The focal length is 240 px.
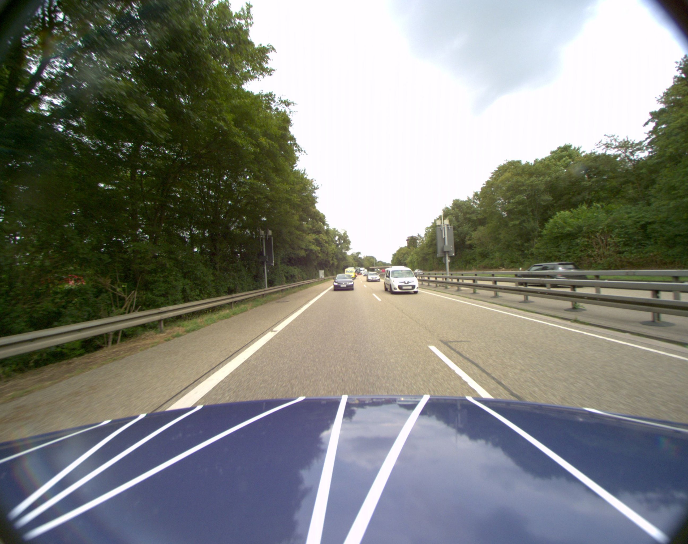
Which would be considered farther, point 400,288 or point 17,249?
point 400,288

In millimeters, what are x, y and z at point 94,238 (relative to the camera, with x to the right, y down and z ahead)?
(-7479, -1083, 7202)

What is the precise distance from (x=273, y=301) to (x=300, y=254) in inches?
835

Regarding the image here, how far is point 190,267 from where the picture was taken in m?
10.9

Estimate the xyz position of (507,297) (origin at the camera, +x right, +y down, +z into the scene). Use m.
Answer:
(7.91, 1.12, 11.79)

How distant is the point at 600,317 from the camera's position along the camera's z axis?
699cm

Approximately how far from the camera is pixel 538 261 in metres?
31.9

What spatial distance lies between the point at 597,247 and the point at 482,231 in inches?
1022

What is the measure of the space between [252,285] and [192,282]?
6.50 meters

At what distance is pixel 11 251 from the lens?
203 inches

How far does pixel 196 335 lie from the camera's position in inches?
275

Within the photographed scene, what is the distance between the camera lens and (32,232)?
18.2 feet

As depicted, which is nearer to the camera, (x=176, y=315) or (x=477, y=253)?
(x=176, y=315)

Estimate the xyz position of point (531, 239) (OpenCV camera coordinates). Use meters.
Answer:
(28.13, -5.37, 36.50)

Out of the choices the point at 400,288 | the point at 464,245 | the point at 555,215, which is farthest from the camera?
the point at 464,245

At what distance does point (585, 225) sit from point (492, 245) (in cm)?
1960

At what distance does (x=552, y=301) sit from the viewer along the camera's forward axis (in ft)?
25.7

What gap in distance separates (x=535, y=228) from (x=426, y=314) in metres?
33.2

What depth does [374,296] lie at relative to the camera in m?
16.2

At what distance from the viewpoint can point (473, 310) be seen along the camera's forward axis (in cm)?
969

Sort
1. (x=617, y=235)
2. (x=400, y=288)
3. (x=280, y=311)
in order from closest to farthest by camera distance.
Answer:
(x=280, y=311)
(x=400, y=288)
(x=617, y=235)

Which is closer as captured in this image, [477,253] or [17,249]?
[17,249]

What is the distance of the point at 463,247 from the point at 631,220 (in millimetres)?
32959
